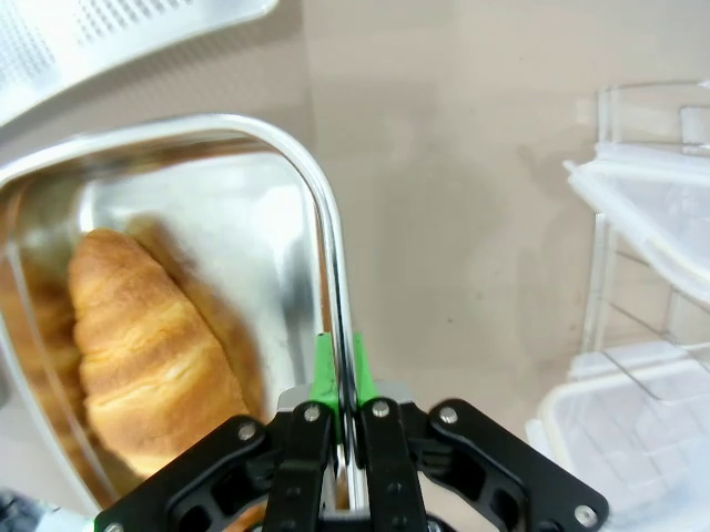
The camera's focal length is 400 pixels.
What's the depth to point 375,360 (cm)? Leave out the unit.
28.9

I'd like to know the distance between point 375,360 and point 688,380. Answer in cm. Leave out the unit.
31.4

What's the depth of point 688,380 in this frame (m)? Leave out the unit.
0.288

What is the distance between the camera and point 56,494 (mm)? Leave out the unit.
376

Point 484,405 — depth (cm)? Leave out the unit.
29.8

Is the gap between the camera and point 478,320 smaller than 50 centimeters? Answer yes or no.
Yes.

